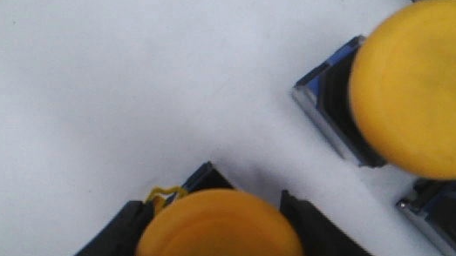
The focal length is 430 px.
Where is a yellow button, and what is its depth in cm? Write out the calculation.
Location: (422, 76)
Opposite edges: (421, 1), (421, 175)
Apparent size = 175 − 1 = 174 px
Actual size ≈ 3.6 cm
Depth = focal length × actual size ÷ apparent size = 430 × 3.6 ÷ 174 = 8.9 cm
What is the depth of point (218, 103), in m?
0.165
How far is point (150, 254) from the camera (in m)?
0.093
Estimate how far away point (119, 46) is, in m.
0.166
